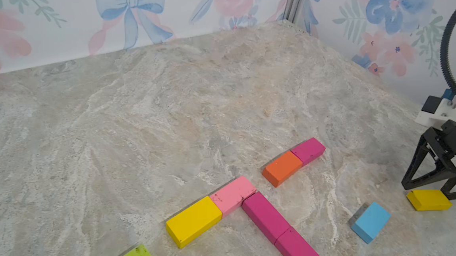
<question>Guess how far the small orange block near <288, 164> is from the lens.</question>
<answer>39.9 cm</answer>
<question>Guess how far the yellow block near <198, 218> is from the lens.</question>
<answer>31.2 cm</answer>
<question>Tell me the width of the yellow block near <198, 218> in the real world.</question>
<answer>3.3 cm</answer>
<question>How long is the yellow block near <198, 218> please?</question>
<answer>6.2 cm</answer>
